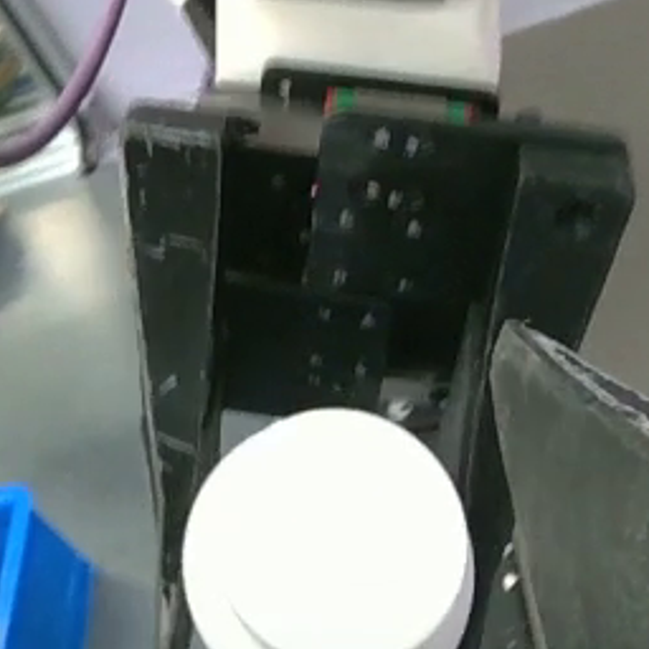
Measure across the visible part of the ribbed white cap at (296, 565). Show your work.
Physical size ≈ 4.7 cm
Endpoints: (183, 565), (472, 565)
Size in the image = 472 − 183 = 289 px
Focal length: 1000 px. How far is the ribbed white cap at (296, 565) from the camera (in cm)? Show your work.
Distance = focal length × physical size ÷ size in the image = 1000 × 4.7 ÷ 289 = 16.3 cm
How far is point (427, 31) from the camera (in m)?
0.199
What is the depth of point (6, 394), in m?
0.738
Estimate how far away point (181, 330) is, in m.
0.207
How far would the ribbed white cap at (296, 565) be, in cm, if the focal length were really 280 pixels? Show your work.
Distance = focal length × physical size ÷ size in the image = 280 × 4.7 ÷ 289 = 4.6 cm
